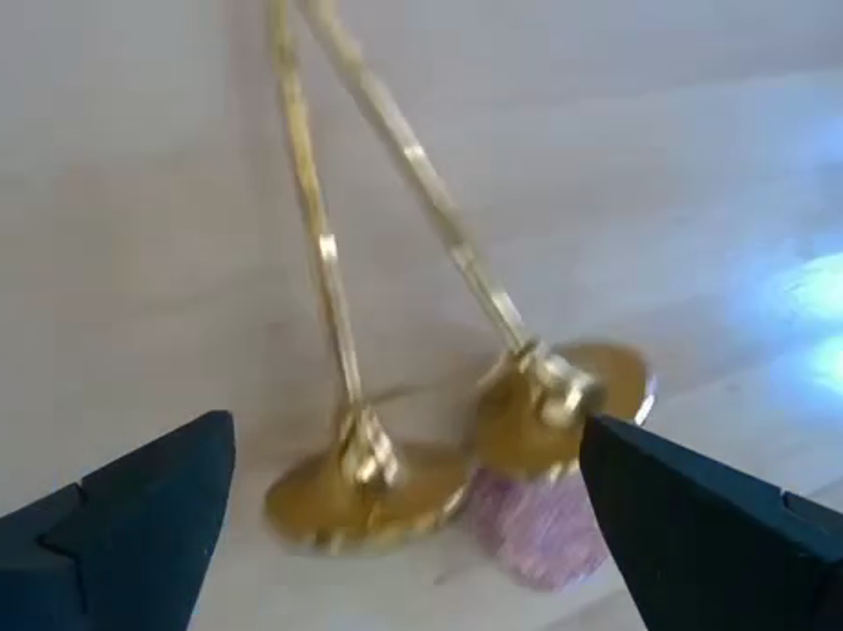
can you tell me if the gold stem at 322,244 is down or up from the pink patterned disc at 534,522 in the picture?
Up
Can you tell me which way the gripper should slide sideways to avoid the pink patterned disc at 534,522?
Left
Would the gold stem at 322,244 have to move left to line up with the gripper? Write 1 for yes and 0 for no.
0
